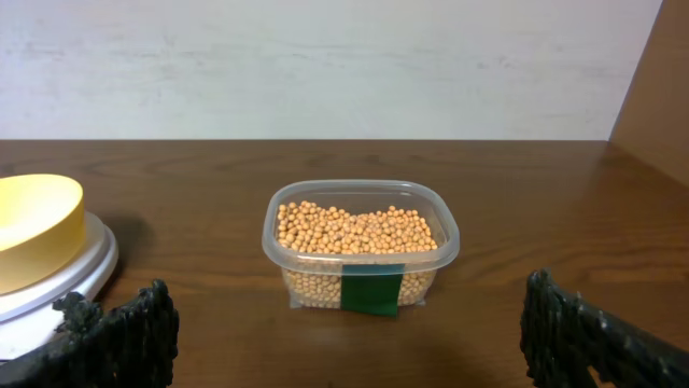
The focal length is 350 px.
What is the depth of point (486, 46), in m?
0.568
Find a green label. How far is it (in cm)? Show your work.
Pixel: (369, 290)
Edge pixels: (341, 290), (398, 290)
Size in pixels = 398 - 341 = 57 px
Actual size ≈ 4.4 cm
Distance = focal length × actual size / size in pixels = 350 × 4.4 / 57 = 27.0 cm
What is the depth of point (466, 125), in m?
0.636
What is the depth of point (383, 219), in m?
0.332
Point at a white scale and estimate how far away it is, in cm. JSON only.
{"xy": [29, 318], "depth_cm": 25.8}
